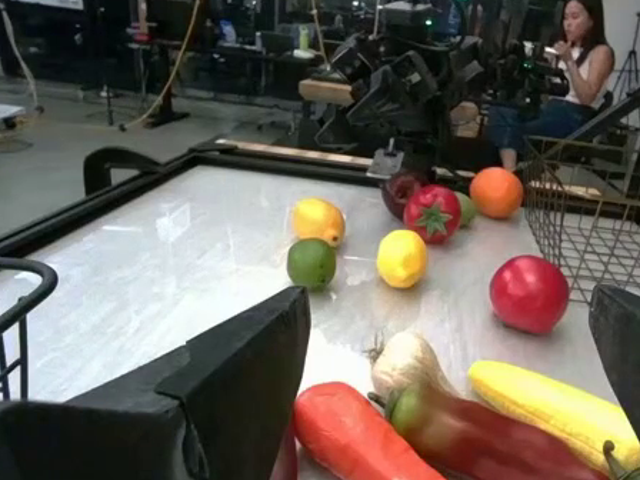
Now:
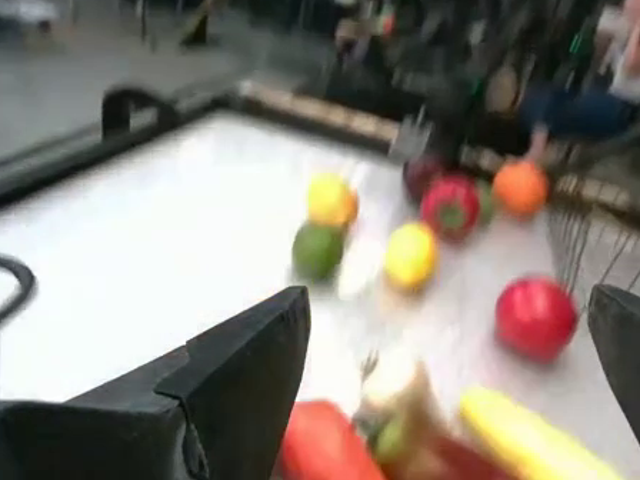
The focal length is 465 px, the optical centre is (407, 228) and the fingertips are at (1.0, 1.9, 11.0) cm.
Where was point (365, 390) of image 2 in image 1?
[375, 371]
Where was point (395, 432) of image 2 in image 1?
[410, 402]
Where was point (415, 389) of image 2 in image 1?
[425, 362]
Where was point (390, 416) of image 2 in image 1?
[404, 389]
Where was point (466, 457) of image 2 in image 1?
[485, 415]
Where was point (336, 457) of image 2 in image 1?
[356, 429]
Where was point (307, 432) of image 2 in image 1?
[324, 409]
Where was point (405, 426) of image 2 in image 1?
[419, 395]
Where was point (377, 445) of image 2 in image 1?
[395, 415]
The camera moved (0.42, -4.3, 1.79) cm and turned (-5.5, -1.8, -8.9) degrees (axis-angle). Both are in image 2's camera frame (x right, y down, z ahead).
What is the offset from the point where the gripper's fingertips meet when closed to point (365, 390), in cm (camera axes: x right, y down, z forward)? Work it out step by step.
Match in image 1: (375, 371)
Lens distortion: small
With the camera's turn undone = (375, 371) rotated by (5.5, 1.8, 8.9) degrees = (372, 318)
Disparity in y = 318 - 390 = -72 px
Pixels from centre = 318 - 228 = 90 px
Depth = (focal length * move down - pixels from centre * move ahead) / disparity = (465 * (-4.3) - 90 * 1.79) / (-72) = (-1999.5 - 161.1) / (-72) = -2160.6 / (-72) = 30.0 cm
Right of the camera = (x - centre x) * depth / focal length = (365 - 407) * 30.0 / 465 = -2.7 cm
Down from the camera = (y - centre y) * depth / focal length = (390 - 228) * 30.0 / 465 = 10.5 cm
From the fingertips = (right, down, depth) - fingertips = (-2.7, 10.5, 30.0) - (1.0, 1.9, 11.0) = (-3.7, 8.6, 19.0) cm
Between the fingers? no
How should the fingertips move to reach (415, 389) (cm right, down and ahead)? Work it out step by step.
Match in image 1: (425, 362)
Lens distortion: small
With the camera's turn undone = (425, 362) rotated by (5.5, 1.8, 8.9) degrees = (422, 317)
Disparity in y = 317 - 389 = -72 px
Pixels from centre = 317 - 228 = 89 px
Depth = (focal length * move down - pixels from centre * move ahead) / disparity = (465 * (-4.3) - 89 * 1.79) / (-72) = (-1999.5 - 159.31) / (-72) = -2158.81 / (-72) = 30.0 cm
Right of the camera = (x - centre x) * depth / focal length = (415 - 407) * 30.0 / 465 = 0.5 cm
Down from the camera = (y - centre y) * depth / focal length = (389 - 228) * 30.0 / 465 = 10.4 cm
From the fingertips = (right, down, depth) - fingertips = (0.5, 10.4, 30.0) - (1.0, 1.9, 11.0) = (-0.5, 8.5, 19.0) cm
Between the fingers? no
